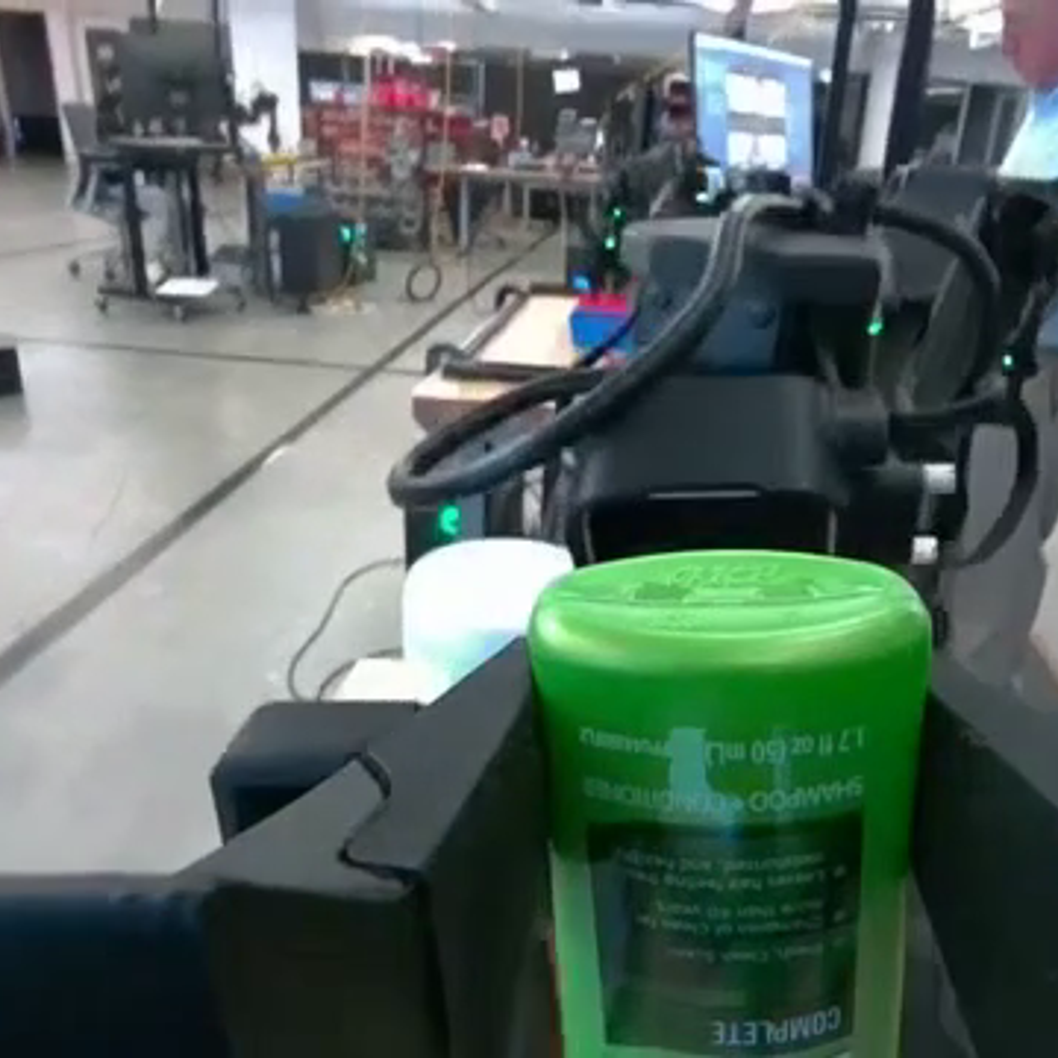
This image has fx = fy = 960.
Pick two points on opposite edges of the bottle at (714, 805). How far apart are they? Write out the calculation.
Actual size: about 3.5 cm
Endpoints: (551, 805), (912, 805)
Size in the image = 912 - 551 = 361 px
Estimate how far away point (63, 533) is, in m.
2.965
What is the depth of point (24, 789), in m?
1.918
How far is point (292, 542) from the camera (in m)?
3.027
